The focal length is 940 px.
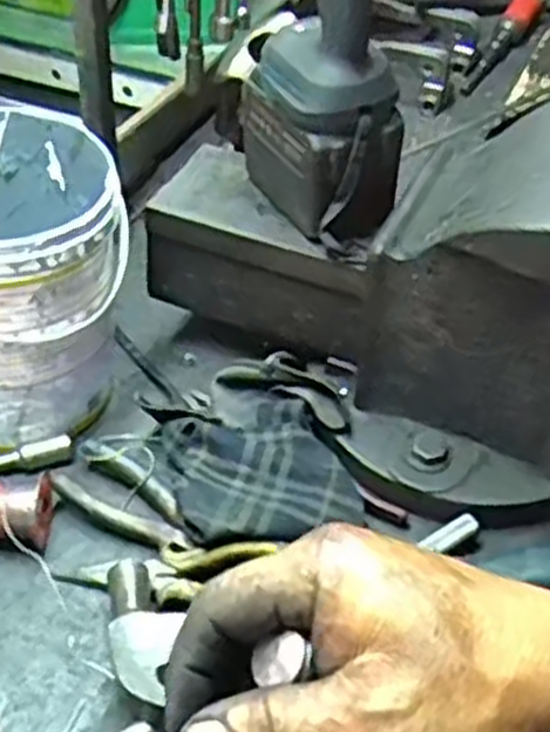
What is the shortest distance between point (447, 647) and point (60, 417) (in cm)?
48.3

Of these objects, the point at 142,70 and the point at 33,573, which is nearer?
the point at 33,573

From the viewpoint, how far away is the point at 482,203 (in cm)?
58.8

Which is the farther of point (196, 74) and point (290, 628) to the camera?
point (196, 74)

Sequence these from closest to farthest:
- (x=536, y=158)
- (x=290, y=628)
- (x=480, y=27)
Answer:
1. (x=290, y=628)
2. (x=536, y=158)
3. (x=480, y=27)

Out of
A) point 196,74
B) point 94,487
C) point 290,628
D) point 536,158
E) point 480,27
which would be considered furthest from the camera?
point 480,27

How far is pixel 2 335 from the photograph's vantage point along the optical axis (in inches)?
25.14

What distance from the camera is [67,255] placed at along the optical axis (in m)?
0.62

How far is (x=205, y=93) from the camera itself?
0.99 m

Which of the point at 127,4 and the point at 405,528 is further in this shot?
the point at 127,4

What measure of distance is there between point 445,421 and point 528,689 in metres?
0.42

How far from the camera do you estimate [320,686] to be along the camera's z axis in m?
0.29

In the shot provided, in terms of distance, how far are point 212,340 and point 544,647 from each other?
554 mm

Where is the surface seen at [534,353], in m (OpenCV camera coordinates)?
(0.169, -0.009, 0.612)

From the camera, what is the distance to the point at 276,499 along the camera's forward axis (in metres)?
0.65

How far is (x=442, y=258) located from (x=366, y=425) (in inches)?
6.76

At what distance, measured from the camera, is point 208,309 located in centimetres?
76.6

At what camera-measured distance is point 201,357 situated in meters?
0.81

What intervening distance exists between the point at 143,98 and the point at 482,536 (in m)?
0.89

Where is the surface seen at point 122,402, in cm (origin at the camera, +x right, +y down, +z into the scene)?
(-12.7, 3.0, 77.8)

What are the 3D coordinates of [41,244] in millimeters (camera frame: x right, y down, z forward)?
(-151, -79, 598)

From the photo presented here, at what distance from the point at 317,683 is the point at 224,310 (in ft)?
1.59

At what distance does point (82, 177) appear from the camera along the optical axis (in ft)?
2.35
